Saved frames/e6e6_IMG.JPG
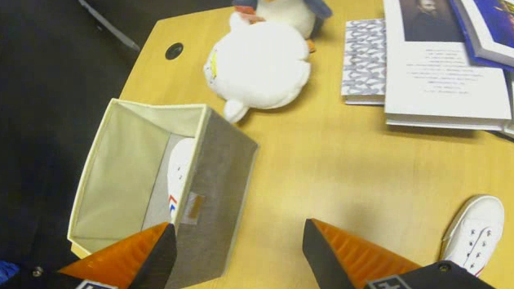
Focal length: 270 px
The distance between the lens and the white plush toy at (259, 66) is 37.2 cm.
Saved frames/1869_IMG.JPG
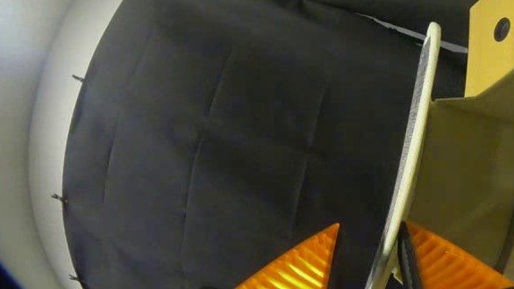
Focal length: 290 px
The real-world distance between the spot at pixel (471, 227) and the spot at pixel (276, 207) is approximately 72.8 cm.
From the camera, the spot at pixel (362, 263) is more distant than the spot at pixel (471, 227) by 63.1 cm.
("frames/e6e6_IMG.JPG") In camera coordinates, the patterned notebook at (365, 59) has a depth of 37.5 cm.
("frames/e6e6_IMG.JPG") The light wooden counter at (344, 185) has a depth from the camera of 37.0 cm.
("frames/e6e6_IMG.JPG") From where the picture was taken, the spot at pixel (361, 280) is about 8.7 cm away.
